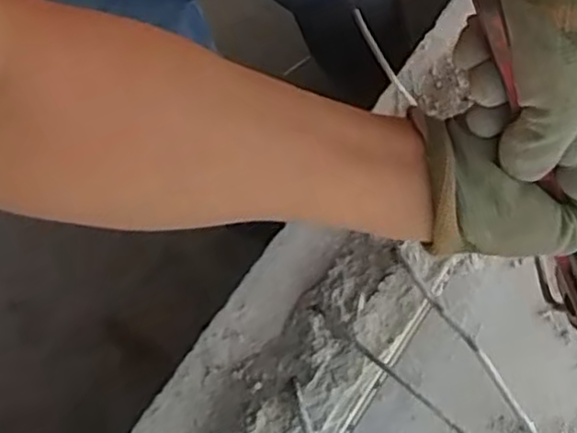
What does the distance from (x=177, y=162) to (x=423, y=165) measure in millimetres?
124

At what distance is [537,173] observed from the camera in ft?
1.180

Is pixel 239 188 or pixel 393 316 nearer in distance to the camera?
pixel 239 188

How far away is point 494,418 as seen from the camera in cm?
53.9

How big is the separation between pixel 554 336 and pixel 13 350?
0.876m

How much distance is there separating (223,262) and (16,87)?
0.909m

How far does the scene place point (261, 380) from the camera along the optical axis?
1.900 feet

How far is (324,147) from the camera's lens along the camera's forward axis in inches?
13.52

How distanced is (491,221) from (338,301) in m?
0.234

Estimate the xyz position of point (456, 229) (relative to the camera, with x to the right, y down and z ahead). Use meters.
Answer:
(0.089, 0.007, 0.359)

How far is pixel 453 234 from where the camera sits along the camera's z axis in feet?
1.182

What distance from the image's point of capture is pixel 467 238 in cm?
36.2

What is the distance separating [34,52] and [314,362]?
346 millimetres

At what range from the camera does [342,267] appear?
0.593 metres

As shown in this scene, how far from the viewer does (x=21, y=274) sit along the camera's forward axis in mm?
1212

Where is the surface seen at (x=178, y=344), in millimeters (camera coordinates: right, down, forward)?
(-160, 197, 1177)

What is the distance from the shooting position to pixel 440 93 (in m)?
0.626

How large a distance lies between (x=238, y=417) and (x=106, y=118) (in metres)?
0.338

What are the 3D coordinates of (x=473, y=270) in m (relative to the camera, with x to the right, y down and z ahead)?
(0.155, 0.046, 0.569)
